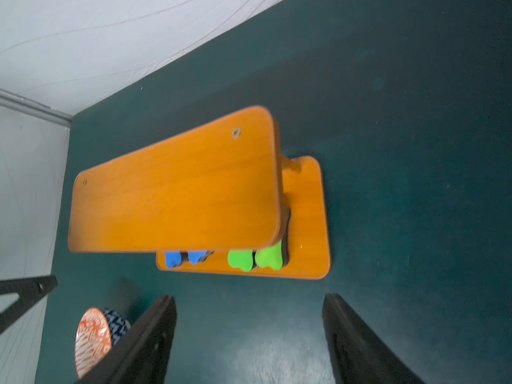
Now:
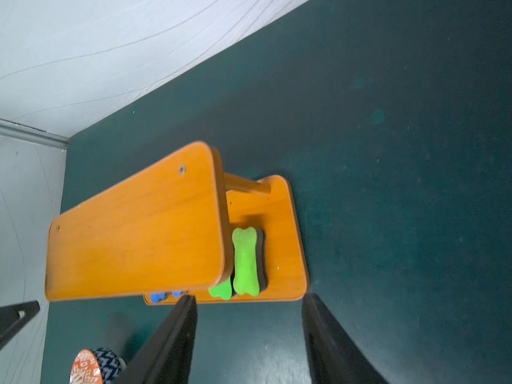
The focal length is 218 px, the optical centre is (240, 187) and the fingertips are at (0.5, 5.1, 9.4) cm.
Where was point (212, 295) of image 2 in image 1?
[232, 265]
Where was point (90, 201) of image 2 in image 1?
[124, 158]
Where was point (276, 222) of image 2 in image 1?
[303, 202]
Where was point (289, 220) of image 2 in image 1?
[318, 201]
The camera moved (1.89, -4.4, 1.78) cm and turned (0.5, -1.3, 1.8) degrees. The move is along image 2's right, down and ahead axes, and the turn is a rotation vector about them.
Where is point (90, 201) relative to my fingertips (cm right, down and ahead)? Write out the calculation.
Match in image 1: (124, 158)
Lens distortion: small, but non-square pixels can throw off triangulation
Estimated depth ≈ 24.9 cm
Right of the camera = (x − centre x) × depth ÷ focal length = (90 − 240) × 24.9 ÷ 218 = -17.1 cm
Down from the camera = (y − centre y) × depth ÷ focal length = (201 − 187) × 24.9 ÷ 218 = 1.6 cm
From the fingertips = (right, down, depth) − fingertips = (-17.1, 1.6, 24.9) − (0.5, 5.1, 9.4) = (-17.6, -3.5, 15.5) cm
Between the fingers? no
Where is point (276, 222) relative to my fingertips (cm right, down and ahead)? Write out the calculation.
Match in image 1: (303, 202)
Lens distortion: small, but non-square pixels can throw off triangulation
Estimated depth ≈ 26.9 cm
Right of the camera ≈ 4.5 cm
Down from the camera ≈ 4.0 cm
From the fingertips = (right, down, depth) − fingertips = (4.5, 4.0, 26.9) − (0.5, 5.1, 9.4) = (4.0, -1.1, 17.5) cm
Between the fingers? no
